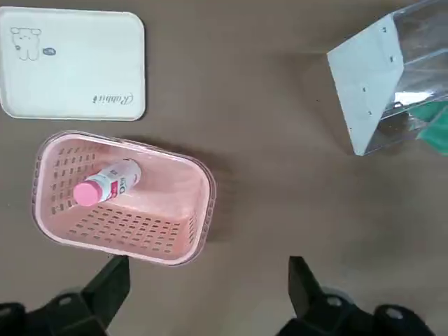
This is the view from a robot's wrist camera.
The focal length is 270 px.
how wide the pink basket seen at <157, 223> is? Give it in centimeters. 20.0
